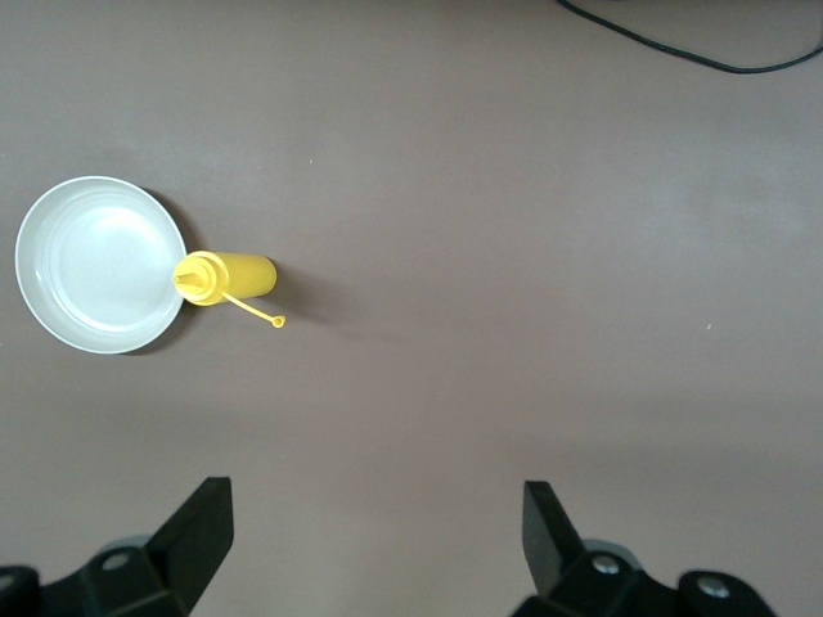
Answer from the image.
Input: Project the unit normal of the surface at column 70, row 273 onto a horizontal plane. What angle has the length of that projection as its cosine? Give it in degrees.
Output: 87°
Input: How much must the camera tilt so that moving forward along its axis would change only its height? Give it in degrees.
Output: 7°
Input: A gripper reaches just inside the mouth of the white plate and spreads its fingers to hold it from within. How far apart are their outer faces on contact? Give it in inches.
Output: 7.2 inches
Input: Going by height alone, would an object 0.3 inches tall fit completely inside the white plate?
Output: yes
